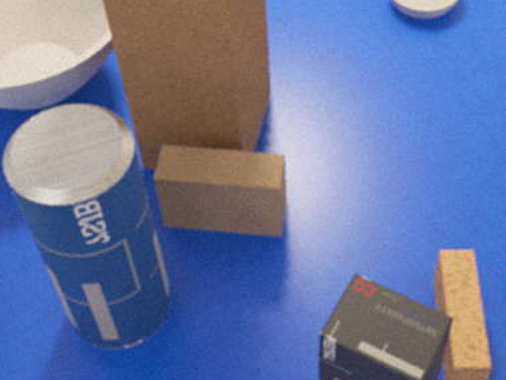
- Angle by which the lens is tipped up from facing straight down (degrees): 37
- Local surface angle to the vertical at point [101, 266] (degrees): 0
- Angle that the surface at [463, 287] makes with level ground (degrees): 0
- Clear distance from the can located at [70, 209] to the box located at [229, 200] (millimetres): 27
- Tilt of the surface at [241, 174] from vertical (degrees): 90
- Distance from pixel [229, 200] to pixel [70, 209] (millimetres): 130
